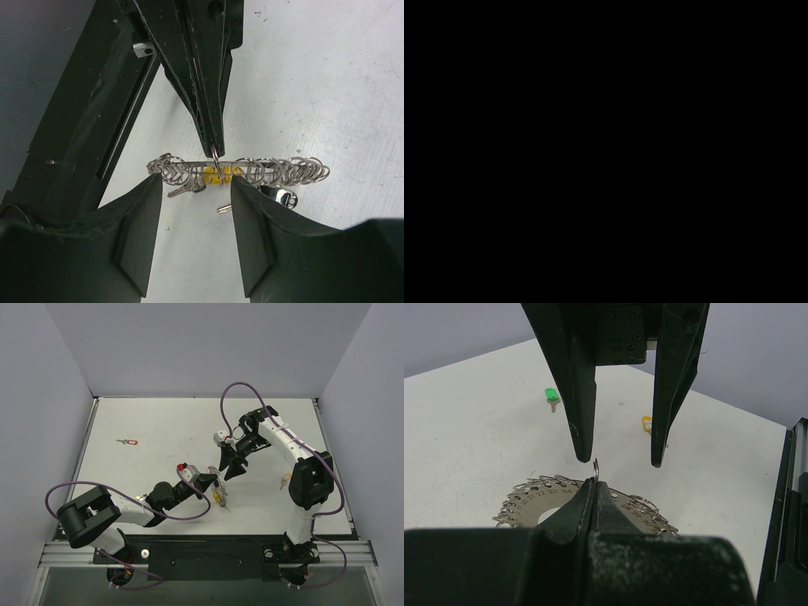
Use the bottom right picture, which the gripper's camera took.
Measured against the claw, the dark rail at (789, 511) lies right.
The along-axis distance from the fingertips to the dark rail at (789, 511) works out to 9 cm.
